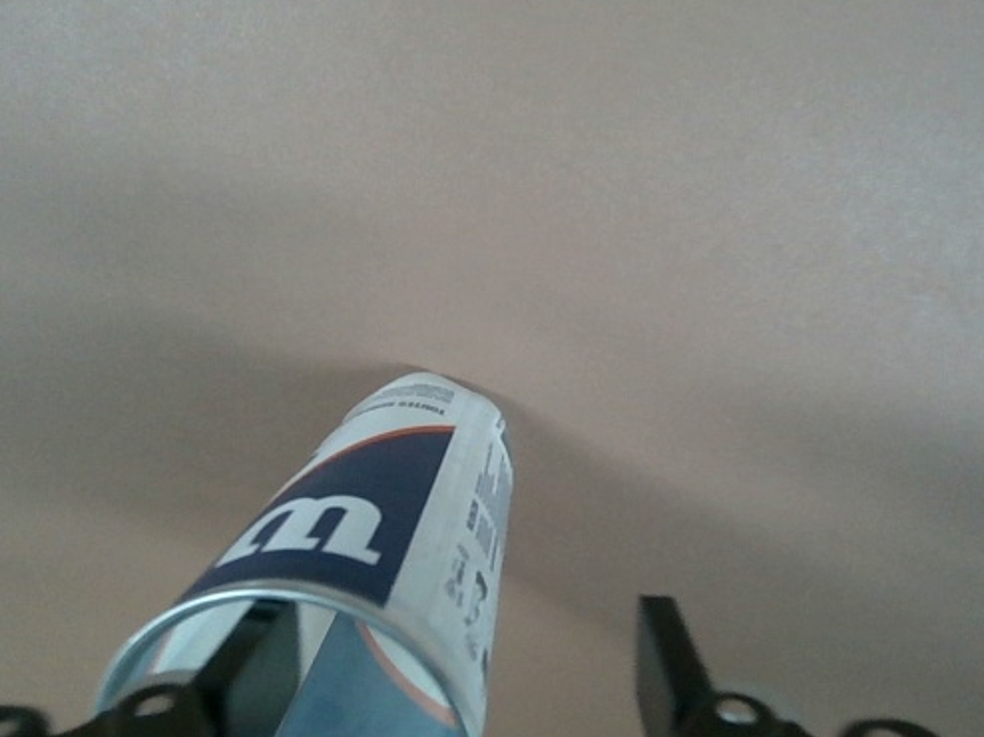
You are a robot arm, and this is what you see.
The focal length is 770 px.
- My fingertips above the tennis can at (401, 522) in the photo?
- No.
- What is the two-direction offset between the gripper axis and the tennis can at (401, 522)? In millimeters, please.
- It's 16mm left and 24mm up in the gripper's frame.
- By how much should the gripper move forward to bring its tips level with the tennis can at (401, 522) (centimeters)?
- 1.8cm ahead.
